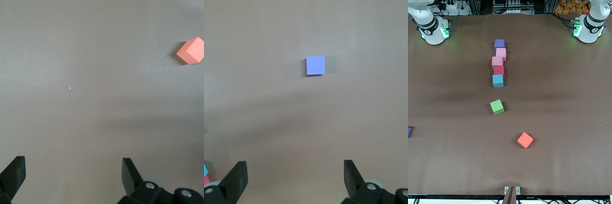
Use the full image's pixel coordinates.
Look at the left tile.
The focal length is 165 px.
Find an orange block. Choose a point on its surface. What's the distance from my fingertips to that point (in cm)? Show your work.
Where the fingertips would meet: at (73, 166), depth ≈ 16.4 cm
Orange block: at (193, 50), depth ≈ 55.1 cm
Ahead = object depth - fingertip depth = 55.1 - 16.4 = 38.7 cm
Right of the fingertips ≈ 37.8 cm
Down from the fingertips ≈ -24.3 cm
Total distance = √(ahead² + right² + down²) = √(38.7² + 37.8² + (-24.3)²) = 59.3 cm
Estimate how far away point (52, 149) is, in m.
0.654
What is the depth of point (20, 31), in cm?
59.9
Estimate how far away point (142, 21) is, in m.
0.598
